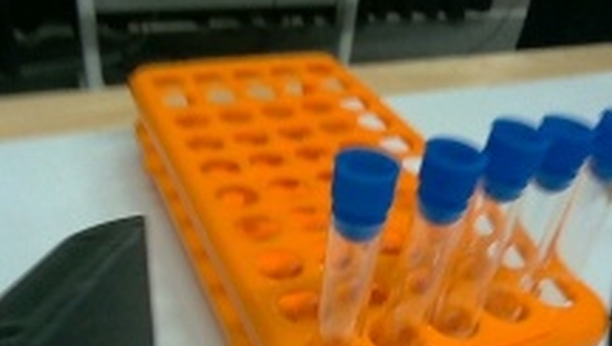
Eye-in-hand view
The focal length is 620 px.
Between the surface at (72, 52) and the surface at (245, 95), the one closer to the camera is the surface at (245, 95).
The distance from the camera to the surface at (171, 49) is 2.1 meters.
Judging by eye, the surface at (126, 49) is 2.0 meters from the camera.
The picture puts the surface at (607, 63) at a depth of 0.6 meters.
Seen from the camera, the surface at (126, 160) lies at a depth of 0.4 meters.
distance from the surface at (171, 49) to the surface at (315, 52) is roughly 0.5 meters
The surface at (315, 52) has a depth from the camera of 2.2 meters.
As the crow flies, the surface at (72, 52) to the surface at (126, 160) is 1.8 meters.
